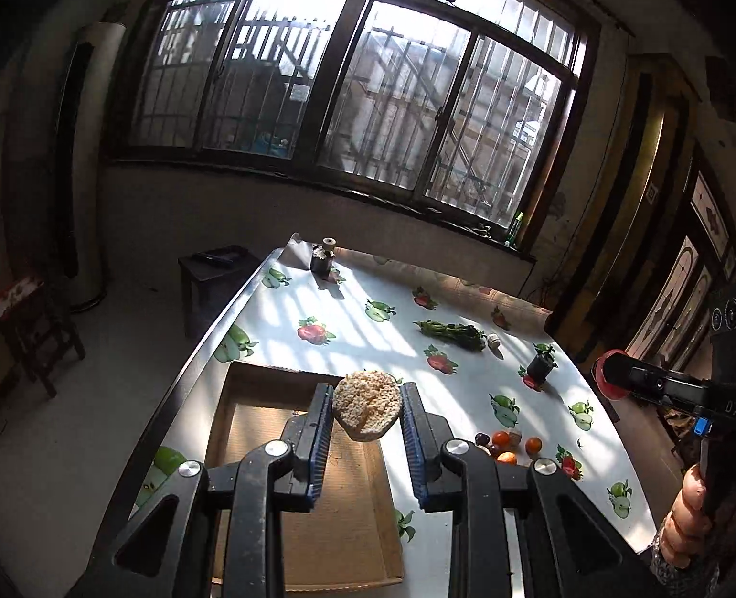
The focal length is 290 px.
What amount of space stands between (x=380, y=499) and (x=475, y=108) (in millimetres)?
1660

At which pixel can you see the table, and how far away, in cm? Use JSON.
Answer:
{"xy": [407, 336], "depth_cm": 64.7}

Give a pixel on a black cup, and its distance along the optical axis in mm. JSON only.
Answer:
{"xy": [540, 366], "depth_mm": 624}

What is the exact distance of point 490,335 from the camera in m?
0.711

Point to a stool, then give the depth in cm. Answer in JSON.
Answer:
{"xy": [213, 274], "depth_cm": 112.7}

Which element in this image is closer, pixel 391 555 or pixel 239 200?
pixel 391 555

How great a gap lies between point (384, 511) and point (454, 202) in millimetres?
1518

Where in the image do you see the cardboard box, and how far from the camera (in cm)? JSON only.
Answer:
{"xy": [336, 526], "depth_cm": 26.0}

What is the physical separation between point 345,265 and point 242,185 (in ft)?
2.891

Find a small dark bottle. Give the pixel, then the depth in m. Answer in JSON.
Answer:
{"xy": [323, 261], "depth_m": 0.756}

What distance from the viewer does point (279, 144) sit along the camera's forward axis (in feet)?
4.640

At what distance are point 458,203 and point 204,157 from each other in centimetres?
144.2

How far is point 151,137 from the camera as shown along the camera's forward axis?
4.233ft

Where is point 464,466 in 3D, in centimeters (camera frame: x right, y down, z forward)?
(2.8, 4.7, 7.1)

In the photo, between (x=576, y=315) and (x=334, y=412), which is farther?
(x=576, y=315)

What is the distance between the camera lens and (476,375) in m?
0.594

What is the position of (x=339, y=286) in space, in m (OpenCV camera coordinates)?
(-0.074, -0.033, 0.755)

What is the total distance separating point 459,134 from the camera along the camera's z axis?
1.316 metres

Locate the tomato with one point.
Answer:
(613,391)

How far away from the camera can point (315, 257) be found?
0.751m

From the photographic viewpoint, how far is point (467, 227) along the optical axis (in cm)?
148.6

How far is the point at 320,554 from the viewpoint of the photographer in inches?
8.81

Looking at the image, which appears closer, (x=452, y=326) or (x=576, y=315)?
(x=452, y=326)
